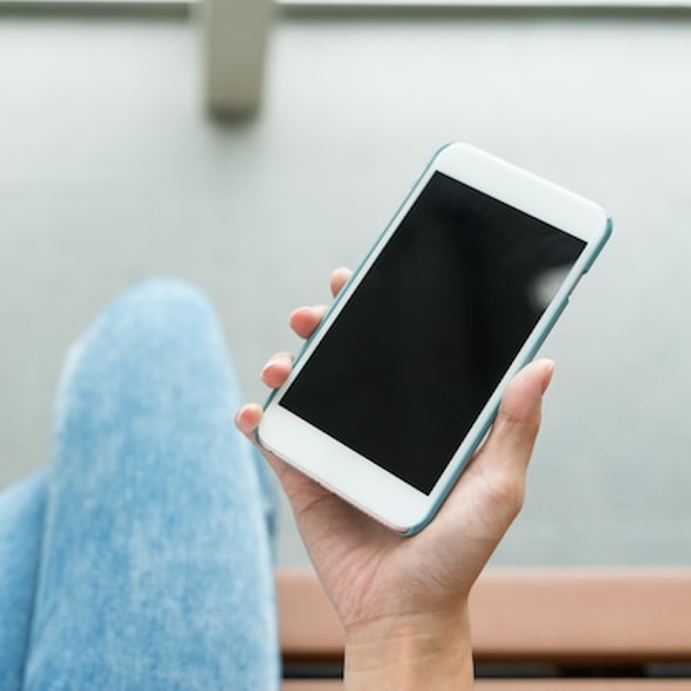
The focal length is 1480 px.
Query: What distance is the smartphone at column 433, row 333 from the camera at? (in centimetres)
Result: Roughly 54.5 centimetres from the viewpoint.
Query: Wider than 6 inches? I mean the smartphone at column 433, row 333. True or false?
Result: False
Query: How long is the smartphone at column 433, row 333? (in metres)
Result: Looks like 0.137 metres.
